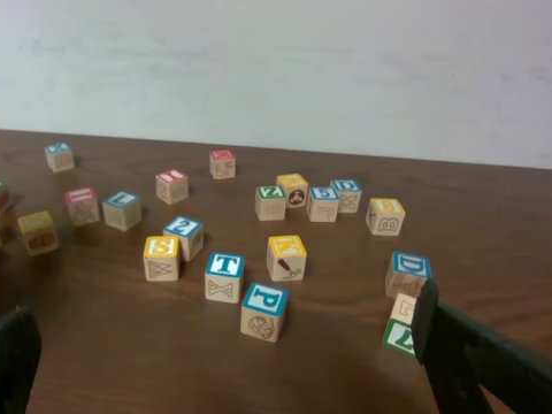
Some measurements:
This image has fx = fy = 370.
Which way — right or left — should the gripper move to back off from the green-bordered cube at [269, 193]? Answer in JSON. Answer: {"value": "left"}
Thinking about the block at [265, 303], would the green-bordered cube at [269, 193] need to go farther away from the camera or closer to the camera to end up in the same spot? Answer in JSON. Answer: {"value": "closer"}
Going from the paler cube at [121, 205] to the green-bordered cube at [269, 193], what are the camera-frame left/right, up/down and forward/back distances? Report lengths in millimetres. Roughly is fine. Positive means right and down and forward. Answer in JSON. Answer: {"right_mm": 161, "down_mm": -13, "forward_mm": 23}
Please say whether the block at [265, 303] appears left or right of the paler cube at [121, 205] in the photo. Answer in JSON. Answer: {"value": "right"}
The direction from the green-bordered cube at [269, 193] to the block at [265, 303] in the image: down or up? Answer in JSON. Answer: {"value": "down"}
